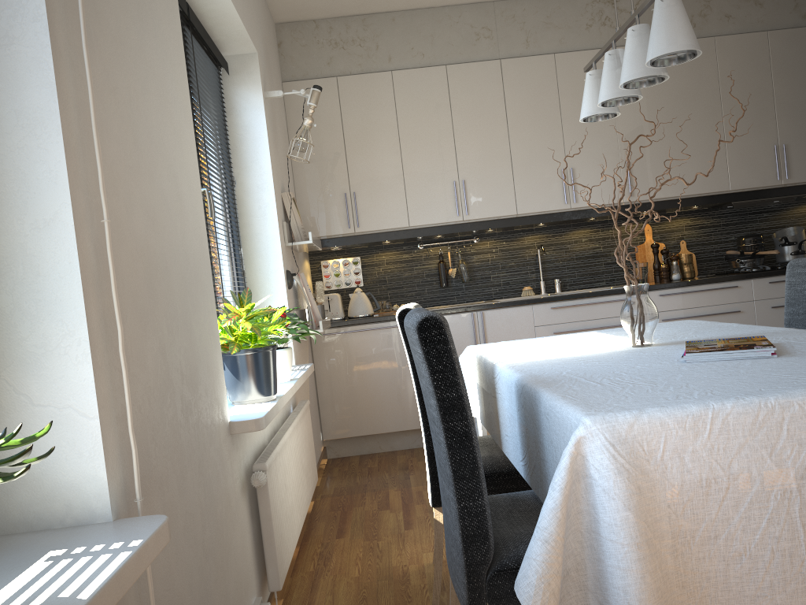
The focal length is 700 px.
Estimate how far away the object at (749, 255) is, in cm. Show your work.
Opposite edges: (725, 255), (765, 256)
True size: about 27.5 cm
Size in pixels = sqrt((765 - 725)^2 + (256 - 255)^2) = 40 px
Distance from the camera = focal length * true size / size in pixels = 700 * 27.5 / 40 = 481.2 cm
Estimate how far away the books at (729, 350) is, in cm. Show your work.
Opposite edges: (684, 351), (774, 345)
True size: about 22.6 cm
Size in pixels = sqrt((774 - 684)^2 + (351 - 345)^2) = 90 px
Distance from the camera = focal length * true size / size in pixels = 700 * 22.6 / 90 = 175.8 cm
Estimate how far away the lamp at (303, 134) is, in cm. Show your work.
Opposite edges: (303, 88), (303, 162)
True size: about 38.4 cm
Size in pixels = 162 - 88 = 74 px
Distance from the camera = focal length * true size / size in pixels = 700 * 38.4 / 74 = 363.2 cm
